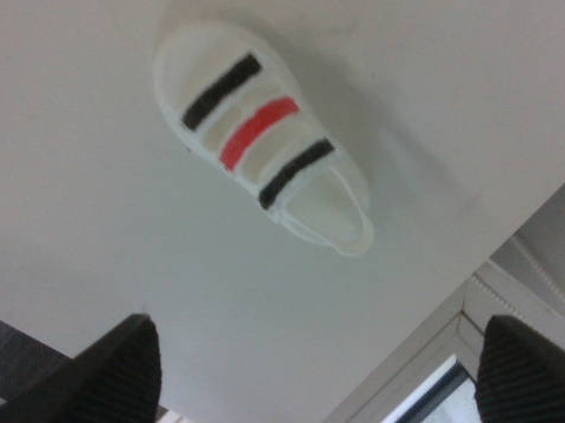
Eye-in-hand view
Give the lateral move that would center the gripper on the whole shoe. Measure in cm. No need to be exact. Leave out the unit. Positive means left. 2
Looking at this photo, what's the depth of the whole shoe in cm? No need to be exact. Leave out the unit. 22
